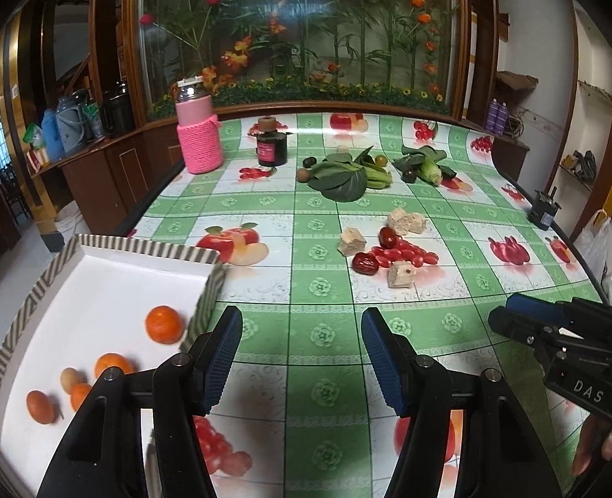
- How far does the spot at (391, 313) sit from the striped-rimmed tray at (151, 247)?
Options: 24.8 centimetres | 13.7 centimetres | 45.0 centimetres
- 24.8 centimetres
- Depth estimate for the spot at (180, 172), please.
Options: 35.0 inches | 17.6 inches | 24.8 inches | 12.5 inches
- 17.6 inches
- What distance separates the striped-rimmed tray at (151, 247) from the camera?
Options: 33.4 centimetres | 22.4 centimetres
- 22.4 centimetres
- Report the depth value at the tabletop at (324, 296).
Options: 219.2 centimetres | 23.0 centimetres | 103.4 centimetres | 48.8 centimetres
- 23.0 centimetres
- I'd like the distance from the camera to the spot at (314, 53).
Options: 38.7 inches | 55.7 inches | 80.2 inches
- 38.7 inches
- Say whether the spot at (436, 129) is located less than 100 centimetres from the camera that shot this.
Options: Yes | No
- Yes
